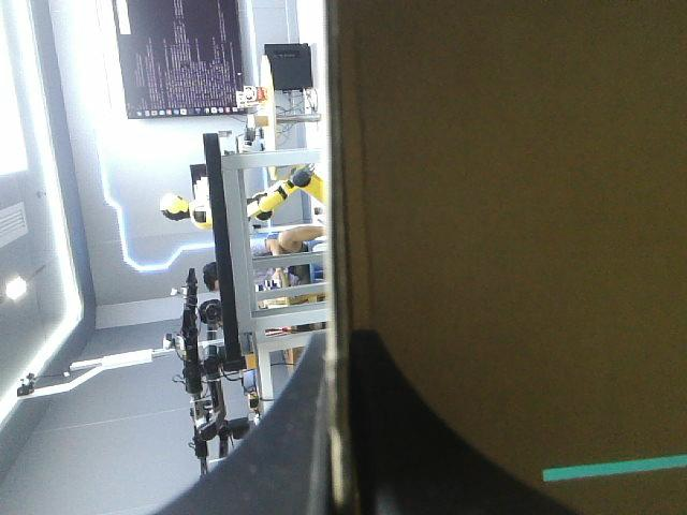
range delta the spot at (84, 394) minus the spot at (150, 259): -0.8 m
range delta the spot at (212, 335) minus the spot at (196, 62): -2.7 m
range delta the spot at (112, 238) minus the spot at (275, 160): 3.3 m
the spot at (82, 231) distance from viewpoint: 4.8 m
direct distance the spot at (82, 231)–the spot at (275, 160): 3.9 m
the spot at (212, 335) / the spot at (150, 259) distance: 3.4 m
